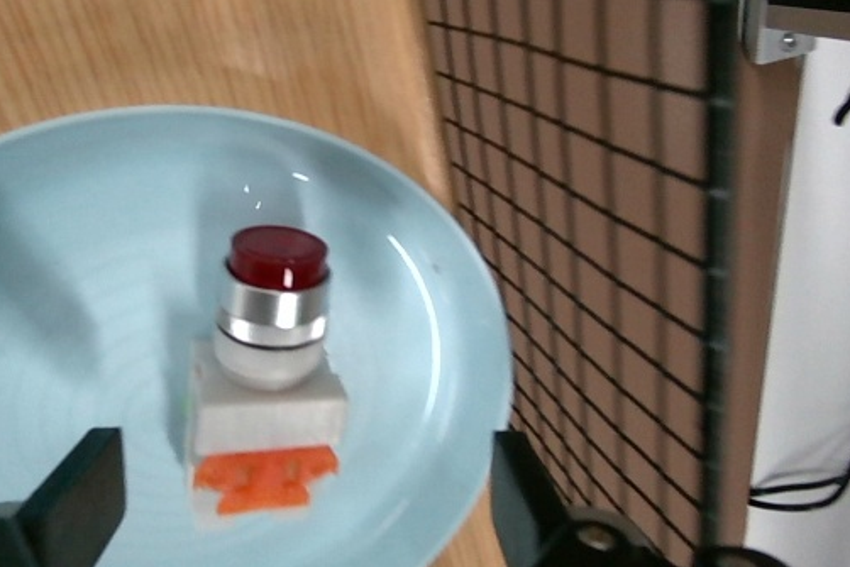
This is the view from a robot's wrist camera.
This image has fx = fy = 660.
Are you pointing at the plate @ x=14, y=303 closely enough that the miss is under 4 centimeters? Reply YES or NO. NO
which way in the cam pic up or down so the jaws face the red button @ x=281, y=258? Up
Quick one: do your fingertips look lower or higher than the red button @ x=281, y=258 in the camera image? Lower
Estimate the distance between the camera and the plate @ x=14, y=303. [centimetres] ~16.4 centimeters
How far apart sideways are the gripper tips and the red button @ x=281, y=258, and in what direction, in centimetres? 0.6 centimeters to the left
